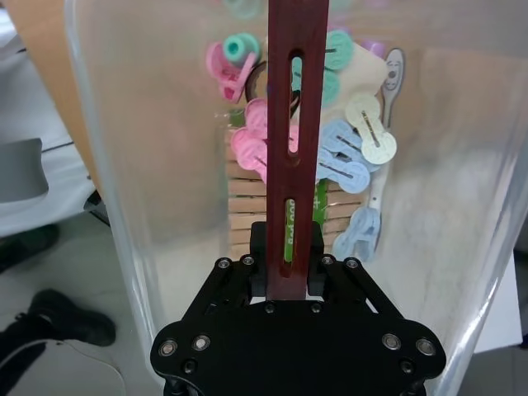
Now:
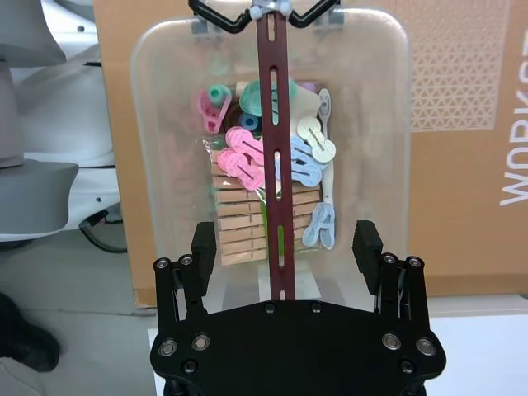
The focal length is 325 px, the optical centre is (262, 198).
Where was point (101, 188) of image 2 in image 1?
[81, 162]
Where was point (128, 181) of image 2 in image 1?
[80, 137]
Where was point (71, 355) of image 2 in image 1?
[125, 328]
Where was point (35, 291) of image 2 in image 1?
[78, 281]
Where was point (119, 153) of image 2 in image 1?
[64, 114]
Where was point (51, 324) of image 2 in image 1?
[101, 306]
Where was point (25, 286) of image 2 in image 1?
[69, 278]
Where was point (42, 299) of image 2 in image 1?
[86, 286]
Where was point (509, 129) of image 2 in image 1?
out of view
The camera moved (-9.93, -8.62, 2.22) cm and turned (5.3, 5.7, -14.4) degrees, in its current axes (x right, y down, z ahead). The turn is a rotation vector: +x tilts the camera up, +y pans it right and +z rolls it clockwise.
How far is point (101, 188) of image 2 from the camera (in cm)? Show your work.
In image 1: (81, 162)
Lens distortion: small
Corrected for the turn = (81, 162) rotated by (-5.3, -5.7, 14.4) degrees = (51, 141)
Parallax in x = 51 - 101 = -50 px
Pixels from centre = 51 - 262 = -211 px
Depth = (focal length * move right - pixels from centre * move ahead) / parallax = (325 * (-9.93) - (-211) * 2.22) / (-50) = (-3227.25 - (-468.42)) / (-50) = -2758.83 / (-50) = 55.2 cm
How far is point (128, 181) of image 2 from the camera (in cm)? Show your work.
In image 1: (80, 137)
Lens distortion: small
Corrected for the turn = (80, 137) rotated by (-5.3, -5.7, 14.4) degrees = (58, 116)
Parallax in x = 58 - 128 = -70 px
Pixels from centre = 58 - 262 = -204 px
Depth = (focal length * move right - pixels from centre * move ahead) / parallax = (325 * (-9.93) - (-204) * 2.22) / (-70) = (-3227.25 - (-452.88)) / (-70) = -2774.37 / (-70) = 39.6 cm
